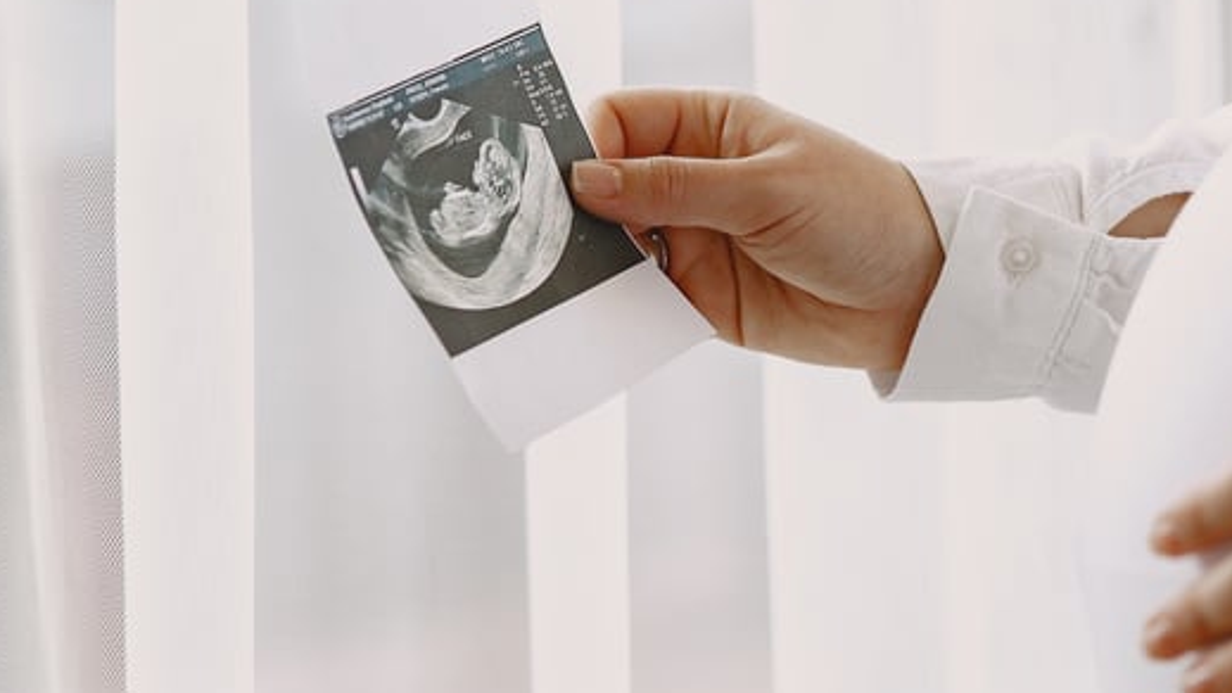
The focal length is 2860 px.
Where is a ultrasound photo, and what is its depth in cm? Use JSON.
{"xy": [480, 191], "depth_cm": 106.4}
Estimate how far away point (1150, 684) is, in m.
0.908
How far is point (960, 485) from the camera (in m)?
1.565
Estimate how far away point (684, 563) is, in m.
1.496
